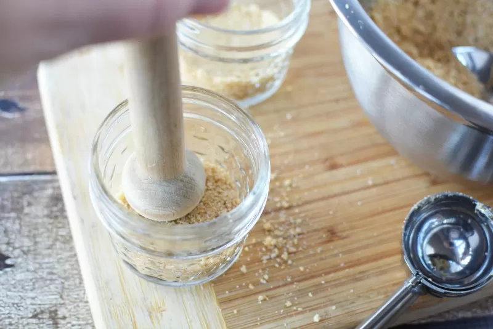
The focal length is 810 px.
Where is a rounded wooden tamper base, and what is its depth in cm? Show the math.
Location: (164, 190)
Opposite edges: (123, 193), (204, 186)
Size in the image = √((204 − 123)² + (193 − 186)²) = 81 px
True size ≈ 3.2 cm
Distance = focal length × true size ÷ size in the image = 810 × 3.2 ÷ 81 = 32.0 cm
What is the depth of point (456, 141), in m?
0.334
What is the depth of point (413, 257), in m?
0.348
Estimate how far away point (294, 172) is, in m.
0.375
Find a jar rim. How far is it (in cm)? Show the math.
Location: (187, 228)
Opposite edges: (90, 182), (269, 162)
Size in the image = √((269 − 90)² + (182 − 162)²) = 180 px
True size ≈ 6.9 cm
Distance = focal length × true size ÷ size in the image = 810 × 6.9 ÷ 180 = 31.1 cm
